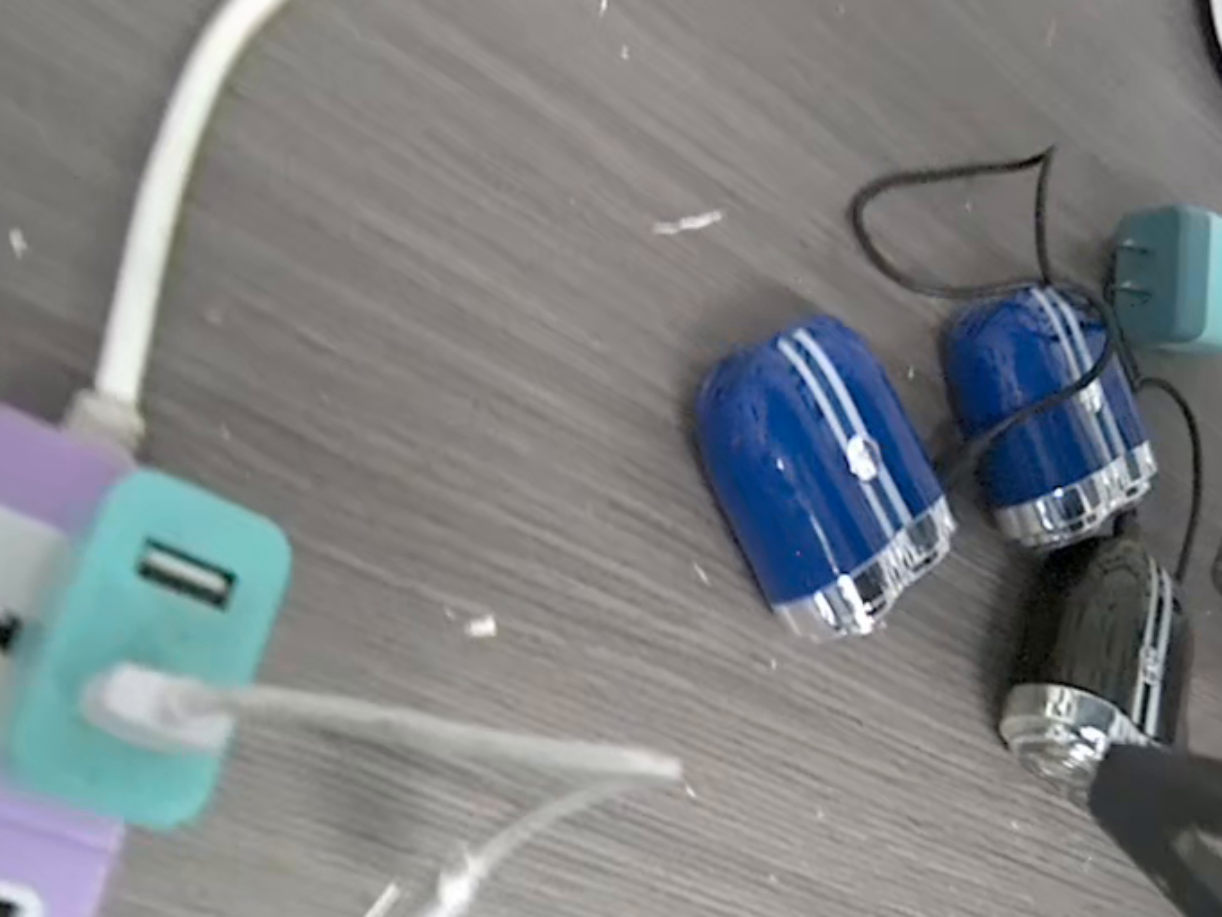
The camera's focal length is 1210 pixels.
**Question:** Ignore everything else; how wide is the blue shaver @ <829, 493>? Measure in centimetres. Answer in JSON.
**Answer:** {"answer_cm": 5.3}

**Question:** Do you think the blue shaver @ <829, 493> or the teal square charging adapter @ <1177, 247> is closer to the camera? Answer in JSON.
**Answer:** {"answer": "blue shaver"}

